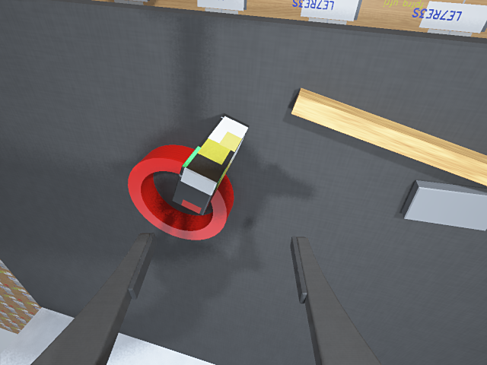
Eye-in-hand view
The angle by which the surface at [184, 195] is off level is 0°.
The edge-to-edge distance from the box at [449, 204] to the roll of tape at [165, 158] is 150 mm.
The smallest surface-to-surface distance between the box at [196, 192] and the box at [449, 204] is 137 mm.
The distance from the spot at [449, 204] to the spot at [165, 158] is 227 mm.
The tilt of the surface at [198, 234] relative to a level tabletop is 1°.
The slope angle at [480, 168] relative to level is 0°.
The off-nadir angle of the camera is 40°.
